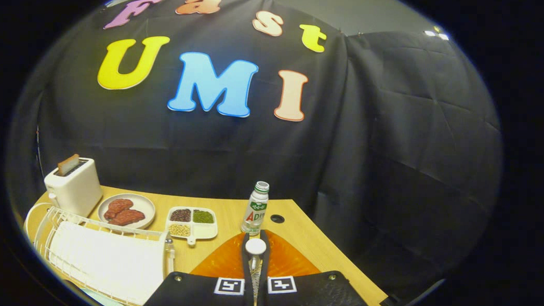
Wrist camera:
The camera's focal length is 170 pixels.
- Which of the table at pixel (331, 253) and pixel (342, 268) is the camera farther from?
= table at pixel (331, 253)
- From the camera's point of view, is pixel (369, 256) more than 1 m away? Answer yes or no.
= No
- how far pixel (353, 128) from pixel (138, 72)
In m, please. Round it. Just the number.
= 1.04
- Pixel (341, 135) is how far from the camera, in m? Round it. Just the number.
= 0.86
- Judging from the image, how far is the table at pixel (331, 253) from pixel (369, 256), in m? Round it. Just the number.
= 0.35
